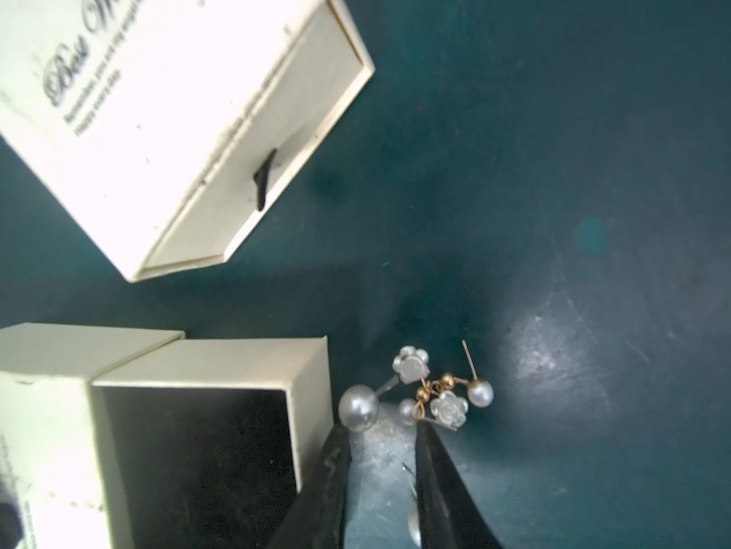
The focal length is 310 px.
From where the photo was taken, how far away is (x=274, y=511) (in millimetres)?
87

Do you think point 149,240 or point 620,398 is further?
point 620,398

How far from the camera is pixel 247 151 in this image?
0.252 ft

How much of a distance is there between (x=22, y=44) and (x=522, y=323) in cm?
15.1

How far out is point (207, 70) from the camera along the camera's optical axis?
68 millimetres

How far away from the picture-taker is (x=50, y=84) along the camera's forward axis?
0.247 ft

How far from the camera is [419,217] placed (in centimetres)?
10.0

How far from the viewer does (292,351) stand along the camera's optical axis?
0.101 meters

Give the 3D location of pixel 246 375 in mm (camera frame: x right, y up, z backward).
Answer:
(-32, -26, -85)

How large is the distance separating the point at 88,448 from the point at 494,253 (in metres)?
0.132

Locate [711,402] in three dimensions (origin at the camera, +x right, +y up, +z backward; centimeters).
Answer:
(10.3, -3.6, -9.1)

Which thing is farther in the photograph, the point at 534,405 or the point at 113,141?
the point at 534,405

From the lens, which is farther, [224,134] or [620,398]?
[620,398]

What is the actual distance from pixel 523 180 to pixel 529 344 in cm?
4.8

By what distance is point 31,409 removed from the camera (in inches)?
3.63

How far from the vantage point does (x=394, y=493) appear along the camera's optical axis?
0.115 meters

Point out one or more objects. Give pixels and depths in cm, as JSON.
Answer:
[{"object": "earrings", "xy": [431, 393], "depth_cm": 10.5}, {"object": "green mat", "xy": [594, 142], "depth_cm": 8.7}]

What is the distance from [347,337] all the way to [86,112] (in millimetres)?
91
